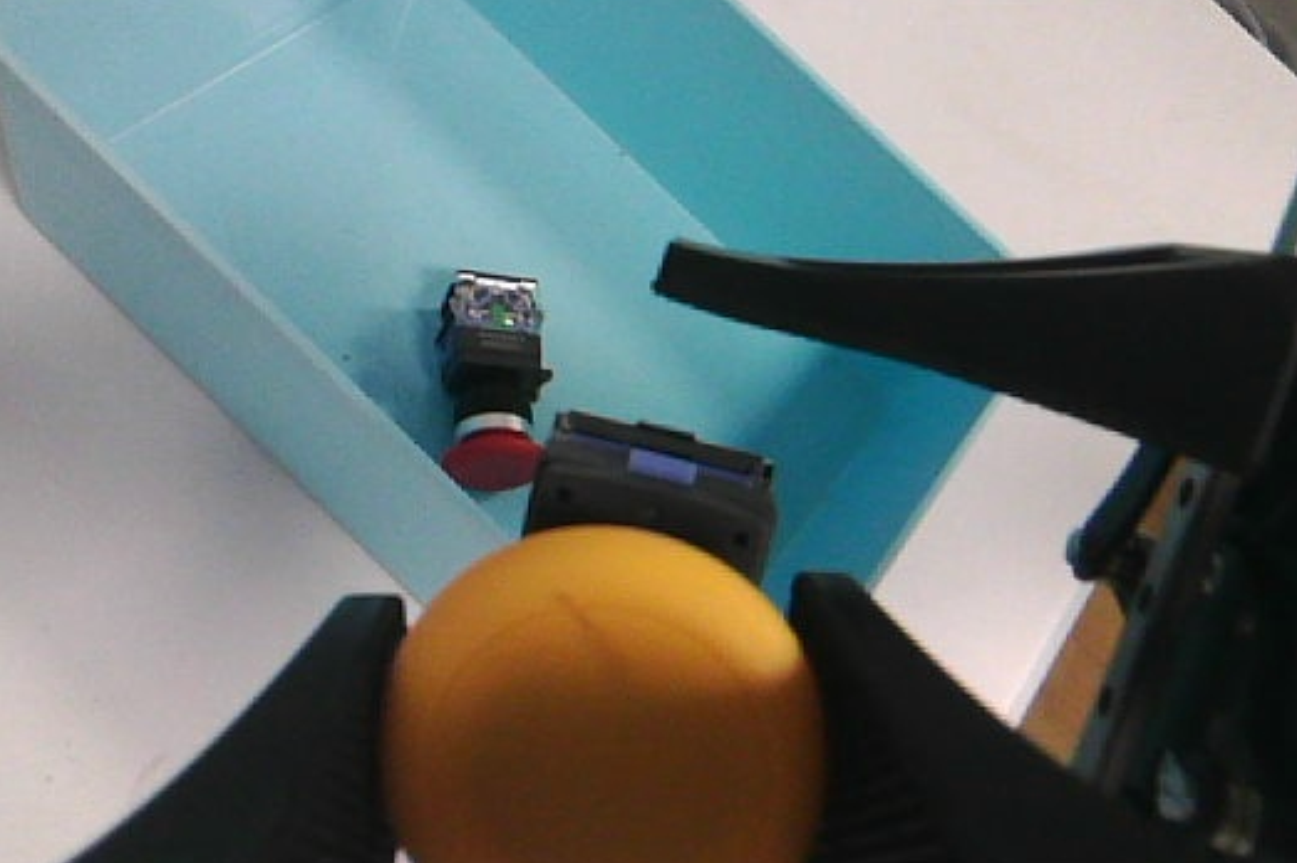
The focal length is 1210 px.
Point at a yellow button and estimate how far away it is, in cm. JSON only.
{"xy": [598, 782], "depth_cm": 9.7}
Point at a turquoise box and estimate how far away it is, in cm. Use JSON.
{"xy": [212, 152], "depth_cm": 47.9}
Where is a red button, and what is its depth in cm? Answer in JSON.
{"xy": [494, 402], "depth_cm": 44.8}
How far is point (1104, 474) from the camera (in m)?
0.601
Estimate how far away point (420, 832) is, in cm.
9.8
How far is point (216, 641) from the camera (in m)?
0.407
